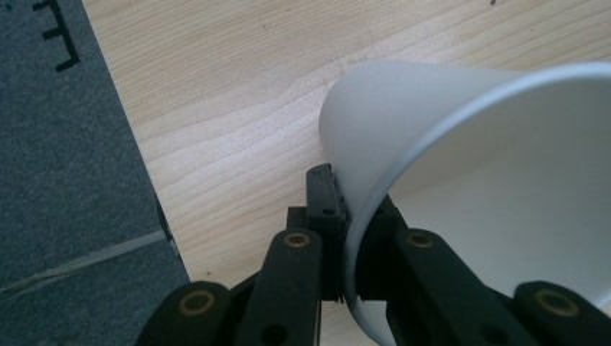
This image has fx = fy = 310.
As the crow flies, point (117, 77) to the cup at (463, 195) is 9 inches.
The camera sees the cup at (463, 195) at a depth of 6 inches.
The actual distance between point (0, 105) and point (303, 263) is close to 52 inches.
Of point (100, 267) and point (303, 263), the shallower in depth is point (303, 263).
